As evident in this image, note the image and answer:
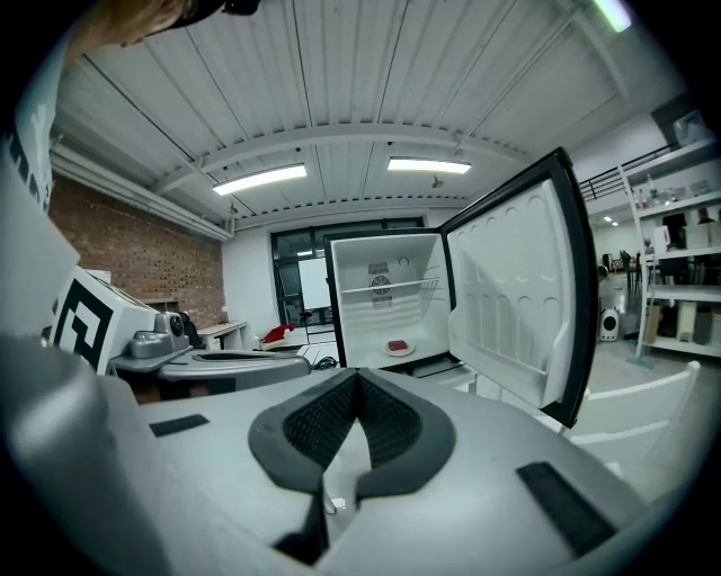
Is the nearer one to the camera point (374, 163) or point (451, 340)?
point (451, 340)

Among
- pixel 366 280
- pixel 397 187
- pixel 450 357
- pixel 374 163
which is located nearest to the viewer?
pixel 450 357

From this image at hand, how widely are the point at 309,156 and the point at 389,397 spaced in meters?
2.699

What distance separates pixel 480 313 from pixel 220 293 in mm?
4283

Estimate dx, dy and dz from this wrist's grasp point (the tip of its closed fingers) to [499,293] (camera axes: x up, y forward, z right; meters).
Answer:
(0.033, 0.220, 0.335)

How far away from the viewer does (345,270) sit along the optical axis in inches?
28.18

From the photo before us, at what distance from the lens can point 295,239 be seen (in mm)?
3734

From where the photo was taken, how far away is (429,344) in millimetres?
618

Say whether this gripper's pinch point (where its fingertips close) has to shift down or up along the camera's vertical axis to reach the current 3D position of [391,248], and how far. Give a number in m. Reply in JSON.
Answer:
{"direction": "up", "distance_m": 0.195}

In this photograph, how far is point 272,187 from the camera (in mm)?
2474

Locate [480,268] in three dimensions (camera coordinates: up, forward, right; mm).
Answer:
(42, 384, 317)

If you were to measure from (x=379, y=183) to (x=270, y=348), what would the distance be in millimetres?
3516

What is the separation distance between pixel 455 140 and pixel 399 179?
1308mm

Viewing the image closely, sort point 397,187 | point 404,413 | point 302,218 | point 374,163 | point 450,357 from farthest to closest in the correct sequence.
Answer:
1. point 302,218
2. point 397,187
3. point 374,163
4. point 450,357
5. point 404,413

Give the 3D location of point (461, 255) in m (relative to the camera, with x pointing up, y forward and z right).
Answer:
(0.084, 0.452, 0.304)

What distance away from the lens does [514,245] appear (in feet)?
0.879

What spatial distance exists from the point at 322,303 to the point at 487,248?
3129 millimetres

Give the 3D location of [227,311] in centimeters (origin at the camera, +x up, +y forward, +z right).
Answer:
(-59.6, 321.4, -292.9)

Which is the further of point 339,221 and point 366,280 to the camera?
point 339,221

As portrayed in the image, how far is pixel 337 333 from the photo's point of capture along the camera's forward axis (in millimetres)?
500

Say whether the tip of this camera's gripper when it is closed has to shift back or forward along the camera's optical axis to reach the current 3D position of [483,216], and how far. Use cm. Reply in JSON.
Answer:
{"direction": "forward", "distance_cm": 23.0}

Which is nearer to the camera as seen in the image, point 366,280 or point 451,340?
point 451,340

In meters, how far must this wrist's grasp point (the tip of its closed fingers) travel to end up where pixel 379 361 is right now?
0.493

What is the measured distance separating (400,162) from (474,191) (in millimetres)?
2748

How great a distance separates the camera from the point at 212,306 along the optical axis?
2787 millimetres

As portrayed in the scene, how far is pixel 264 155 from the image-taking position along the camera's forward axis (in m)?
1.725

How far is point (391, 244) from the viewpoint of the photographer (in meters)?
0.603
